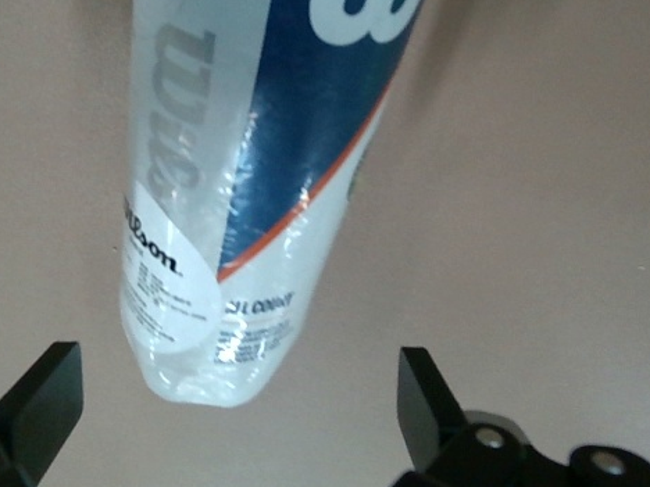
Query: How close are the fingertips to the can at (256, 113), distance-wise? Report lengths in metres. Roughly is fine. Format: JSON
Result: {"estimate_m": 0.09}
